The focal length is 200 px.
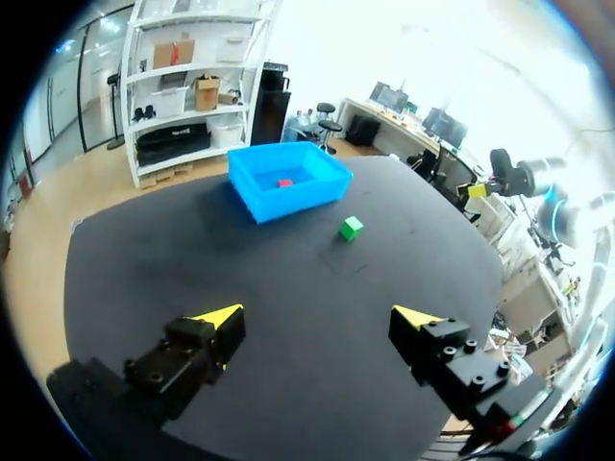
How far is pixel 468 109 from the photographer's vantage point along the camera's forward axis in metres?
1.866

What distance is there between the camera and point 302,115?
2.050 meters

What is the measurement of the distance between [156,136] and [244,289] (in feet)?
5.996

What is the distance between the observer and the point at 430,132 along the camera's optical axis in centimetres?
215.8

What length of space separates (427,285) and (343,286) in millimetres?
189

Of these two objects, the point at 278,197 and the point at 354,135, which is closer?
the point at 278,197

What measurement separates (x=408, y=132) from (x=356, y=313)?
241.3 cm

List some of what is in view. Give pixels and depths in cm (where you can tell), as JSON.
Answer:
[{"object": "red cube", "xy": [284, 183]}, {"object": "green cube", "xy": [350, 227], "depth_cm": 37.4}, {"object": "box", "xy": [251, 196], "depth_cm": 33.2}]

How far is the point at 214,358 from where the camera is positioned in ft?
0.221

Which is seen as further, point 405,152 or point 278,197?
point 405,152

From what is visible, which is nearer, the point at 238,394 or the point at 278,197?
the point at 238,394

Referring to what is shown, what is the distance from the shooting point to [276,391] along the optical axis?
7.19 inches

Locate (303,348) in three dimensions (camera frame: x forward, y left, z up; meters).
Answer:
(0.230, 0.017, -0.145)

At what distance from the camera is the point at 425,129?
7.295ft

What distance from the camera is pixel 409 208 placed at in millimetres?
547

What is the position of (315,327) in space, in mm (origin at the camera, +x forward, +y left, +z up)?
(253, 1, -126)

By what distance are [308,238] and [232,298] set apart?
17.1 cm

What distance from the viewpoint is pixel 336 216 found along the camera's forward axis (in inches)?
16.77
